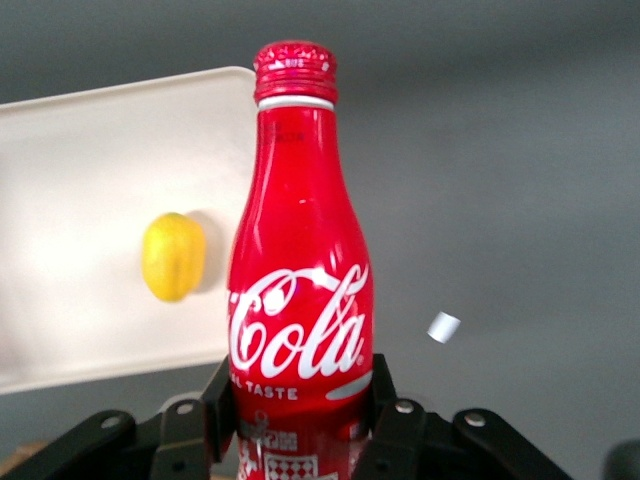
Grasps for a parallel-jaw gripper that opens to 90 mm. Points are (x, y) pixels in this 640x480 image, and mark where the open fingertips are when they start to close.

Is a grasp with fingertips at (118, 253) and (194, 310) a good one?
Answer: No

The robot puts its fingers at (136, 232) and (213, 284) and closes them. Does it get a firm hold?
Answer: Yes

